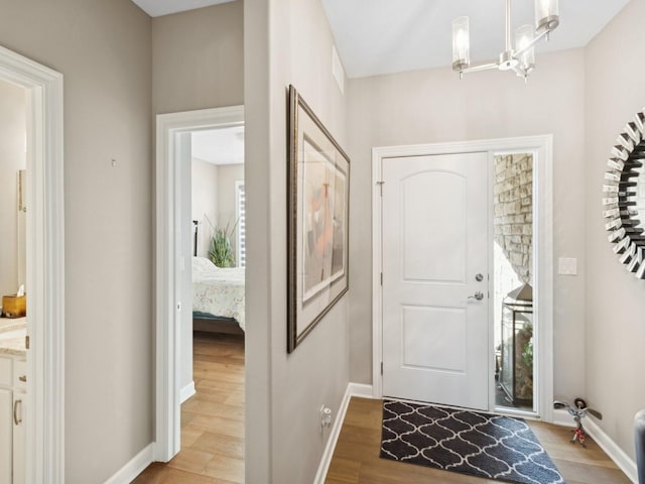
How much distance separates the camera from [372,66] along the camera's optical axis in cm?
272

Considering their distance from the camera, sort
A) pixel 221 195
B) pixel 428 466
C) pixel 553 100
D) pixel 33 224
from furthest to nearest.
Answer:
pixel 221 195
pixel 553 100
pixel 428 466
pixel 33 224

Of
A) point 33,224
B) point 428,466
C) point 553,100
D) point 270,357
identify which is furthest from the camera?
point 553,100

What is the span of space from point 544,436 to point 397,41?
298cm

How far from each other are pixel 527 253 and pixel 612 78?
1.62 meters

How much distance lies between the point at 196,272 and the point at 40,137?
3.50 m

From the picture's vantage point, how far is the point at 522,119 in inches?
101

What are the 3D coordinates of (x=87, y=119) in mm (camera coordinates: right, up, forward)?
(-1192, 620, 1696)

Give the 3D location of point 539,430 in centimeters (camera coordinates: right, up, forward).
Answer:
(157, -136, 242)

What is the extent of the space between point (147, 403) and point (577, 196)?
3.29 metres

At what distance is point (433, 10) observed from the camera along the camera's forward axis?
6.78 ft

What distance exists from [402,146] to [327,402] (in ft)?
6.70

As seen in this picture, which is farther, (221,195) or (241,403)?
(221,195)

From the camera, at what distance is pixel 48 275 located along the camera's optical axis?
150cm

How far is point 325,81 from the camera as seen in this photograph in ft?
6.77

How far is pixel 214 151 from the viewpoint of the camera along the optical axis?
567 centimetres

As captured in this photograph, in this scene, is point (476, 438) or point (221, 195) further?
point (221, 195)

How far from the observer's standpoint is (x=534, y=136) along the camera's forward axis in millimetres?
2535

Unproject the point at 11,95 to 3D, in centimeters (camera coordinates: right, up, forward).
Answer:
(-189, 89, 203)

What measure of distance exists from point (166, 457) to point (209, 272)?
2.98 meters

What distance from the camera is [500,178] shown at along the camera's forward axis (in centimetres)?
374

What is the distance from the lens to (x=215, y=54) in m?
1.99

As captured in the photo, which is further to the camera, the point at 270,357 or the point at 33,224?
the point at 33,224
